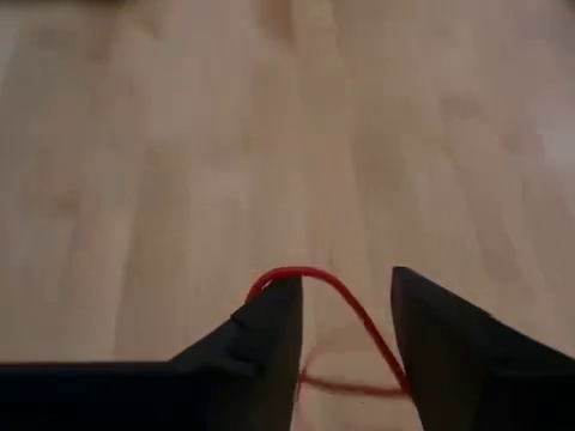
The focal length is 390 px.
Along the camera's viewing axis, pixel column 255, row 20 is 0.401 m out.
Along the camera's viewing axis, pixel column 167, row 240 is 0.285 m out.
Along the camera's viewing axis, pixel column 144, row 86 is 0.354 m out.
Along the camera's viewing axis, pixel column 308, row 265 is 0.277 m out.
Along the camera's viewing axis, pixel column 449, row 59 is 0.381 m out.
